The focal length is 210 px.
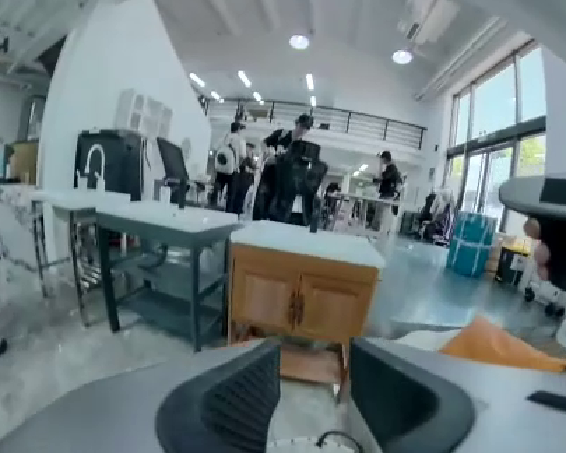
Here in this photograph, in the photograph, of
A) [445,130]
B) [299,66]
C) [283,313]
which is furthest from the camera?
[299,66]

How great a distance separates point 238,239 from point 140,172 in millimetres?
1872

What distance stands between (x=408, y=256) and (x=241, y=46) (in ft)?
23.805

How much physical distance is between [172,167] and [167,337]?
1392mm

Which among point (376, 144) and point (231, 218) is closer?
point (231, 218)

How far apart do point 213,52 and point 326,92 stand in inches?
151.27

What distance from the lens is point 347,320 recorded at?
0.773 metres

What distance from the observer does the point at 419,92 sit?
523.5 centimetres

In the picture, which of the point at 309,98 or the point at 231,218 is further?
the point at 309,98

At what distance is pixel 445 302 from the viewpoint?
1412 millimetres

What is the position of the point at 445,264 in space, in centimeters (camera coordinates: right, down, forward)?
(250.1, 59.3, 266.7)

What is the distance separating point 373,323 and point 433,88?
7079mm

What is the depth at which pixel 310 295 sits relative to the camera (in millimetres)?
791

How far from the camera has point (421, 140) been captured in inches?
225.85

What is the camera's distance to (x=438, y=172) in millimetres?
4854

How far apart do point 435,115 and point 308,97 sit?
407.3 centimetres

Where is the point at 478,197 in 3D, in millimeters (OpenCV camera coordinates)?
(4083, -661, 3319)

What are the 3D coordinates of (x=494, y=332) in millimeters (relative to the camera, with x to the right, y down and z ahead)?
(989, 508, 638)

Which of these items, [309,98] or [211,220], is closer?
[211,220]

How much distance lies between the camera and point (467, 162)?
377.1 cm

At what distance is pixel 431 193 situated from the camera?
481.6 cm

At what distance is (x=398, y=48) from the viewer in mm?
4268

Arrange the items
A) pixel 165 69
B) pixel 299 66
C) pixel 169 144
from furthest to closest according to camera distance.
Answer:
pixel 299 66 → pixel 165 69 → pixel 169 144
